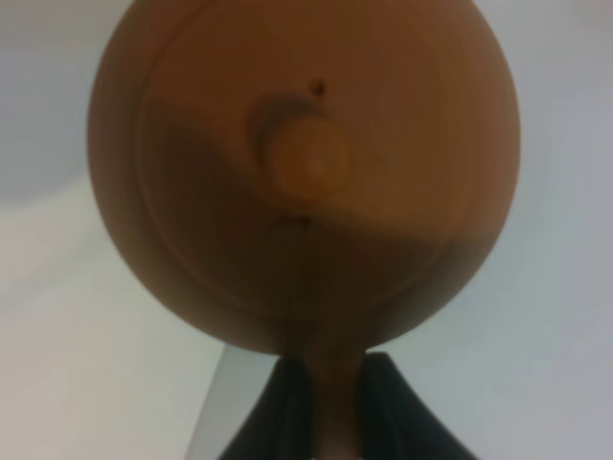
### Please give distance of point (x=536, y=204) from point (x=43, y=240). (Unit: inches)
9.7 inches

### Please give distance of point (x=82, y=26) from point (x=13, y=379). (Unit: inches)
6.2 inches

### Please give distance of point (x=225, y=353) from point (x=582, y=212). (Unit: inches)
10.4 inches

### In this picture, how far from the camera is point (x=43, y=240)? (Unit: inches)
8.8 inches

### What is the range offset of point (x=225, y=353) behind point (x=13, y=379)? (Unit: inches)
7.4 inches

